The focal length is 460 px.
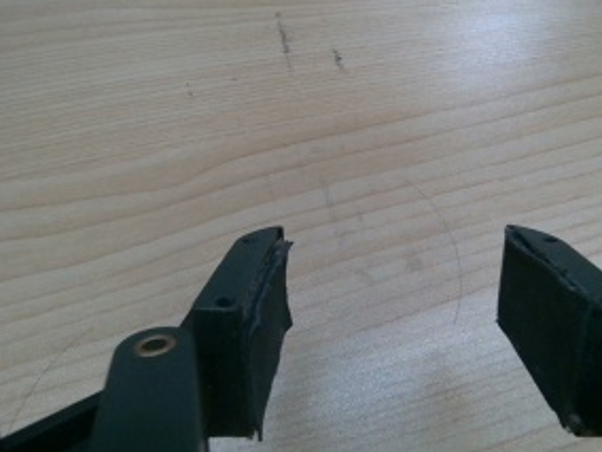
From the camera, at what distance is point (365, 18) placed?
21.6 cm

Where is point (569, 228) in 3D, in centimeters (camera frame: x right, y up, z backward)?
(9.3, -0.1, -15.0)

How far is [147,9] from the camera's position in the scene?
23.0 cm

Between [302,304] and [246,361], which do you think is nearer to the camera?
[246,361]

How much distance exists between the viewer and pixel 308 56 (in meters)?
0.205

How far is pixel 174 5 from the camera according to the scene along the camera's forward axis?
0.230m

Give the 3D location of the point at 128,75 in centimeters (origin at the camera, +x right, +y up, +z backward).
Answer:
(-7.3, 6.4, -20.6)

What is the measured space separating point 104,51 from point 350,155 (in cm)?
12.4

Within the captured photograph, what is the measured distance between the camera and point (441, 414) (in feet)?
0.405

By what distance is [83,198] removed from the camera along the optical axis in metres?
0.173

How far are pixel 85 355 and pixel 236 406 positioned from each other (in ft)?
0.283

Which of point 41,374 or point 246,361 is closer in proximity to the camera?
point 246,361

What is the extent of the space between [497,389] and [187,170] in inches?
5.07

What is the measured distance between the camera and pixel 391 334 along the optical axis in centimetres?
13.7

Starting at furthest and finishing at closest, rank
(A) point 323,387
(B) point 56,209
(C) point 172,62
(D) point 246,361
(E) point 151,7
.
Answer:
(E) point 151,7, (C) point 172,62, (B) point 56,209, (A) point 323,387, (D) point 246,361

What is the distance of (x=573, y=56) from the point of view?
0.194 metres

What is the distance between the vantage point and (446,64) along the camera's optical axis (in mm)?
196

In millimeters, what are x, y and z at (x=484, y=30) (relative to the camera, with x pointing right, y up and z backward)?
(85, 90, -206)

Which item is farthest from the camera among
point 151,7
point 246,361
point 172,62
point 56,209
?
point 151,7

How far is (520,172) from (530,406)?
0.275 feet

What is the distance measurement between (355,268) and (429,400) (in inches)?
1.82

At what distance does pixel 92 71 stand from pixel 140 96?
29 mm

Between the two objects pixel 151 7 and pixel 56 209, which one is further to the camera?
pixel 151 7
